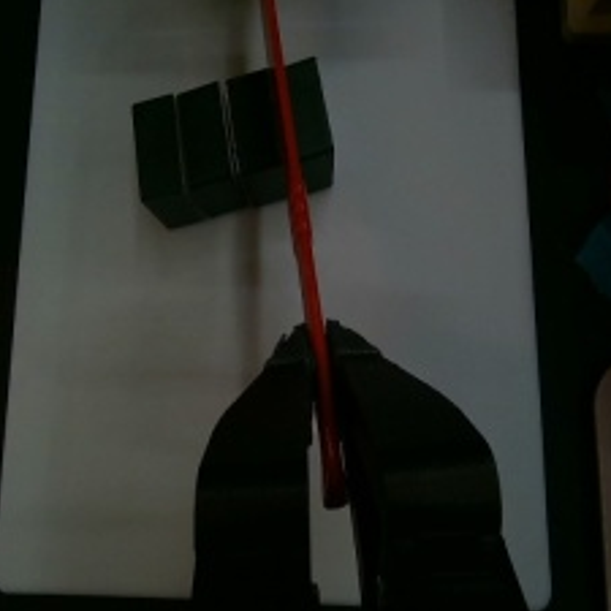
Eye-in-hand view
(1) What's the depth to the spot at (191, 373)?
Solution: 221 millimeters
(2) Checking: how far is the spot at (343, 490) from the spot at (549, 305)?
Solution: 163 millimeters
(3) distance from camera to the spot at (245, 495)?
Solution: 72 millimeters
